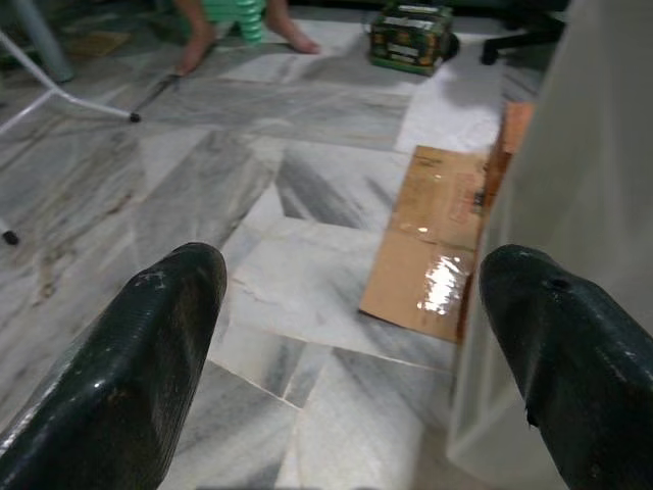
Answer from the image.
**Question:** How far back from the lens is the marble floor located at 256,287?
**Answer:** approx. 95.8 cm

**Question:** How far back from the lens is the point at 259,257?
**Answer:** approx. 101.1 cm

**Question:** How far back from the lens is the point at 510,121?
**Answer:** approx. 98.2 cm

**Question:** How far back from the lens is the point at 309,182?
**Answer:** approx. 116.4 cm

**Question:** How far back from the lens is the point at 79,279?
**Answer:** approx. 100.3 cm

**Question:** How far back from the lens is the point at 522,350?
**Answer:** approx. 8.1 cm

